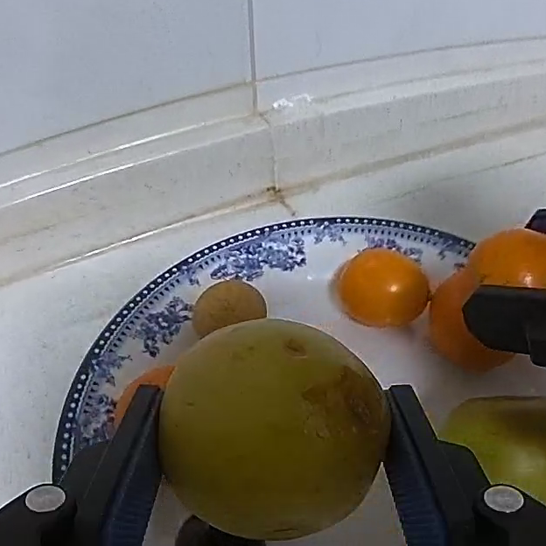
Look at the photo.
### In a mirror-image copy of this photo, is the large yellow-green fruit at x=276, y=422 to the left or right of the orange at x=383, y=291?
Right.

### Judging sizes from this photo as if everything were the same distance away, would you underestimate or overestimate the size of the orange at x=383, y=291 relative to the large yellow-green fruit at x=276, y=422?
Underestimate.

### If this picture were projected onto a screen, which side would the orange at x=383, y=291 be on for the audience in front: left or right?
Right.

